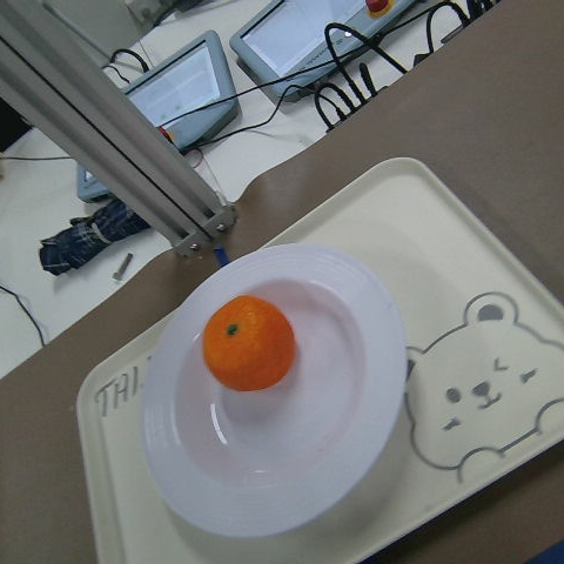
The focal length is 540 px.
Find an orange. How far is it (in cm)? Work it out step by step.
Position in the image: (248, 337)
Opposite edges: (216, 312), (282, 377)
Size in the image = √((282 − 216)² + (377 − 312)²) = 93 px
Actual size ≈ 7.0 cm
Distance from the camera = focal length × actual size ÷ size in the image = 540 × 7.0 ÷ 93 = 40.6 cm
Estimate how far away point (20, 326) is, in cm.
81.5
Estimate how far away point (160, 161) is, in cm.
46.2
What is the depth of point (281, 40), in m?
0.80
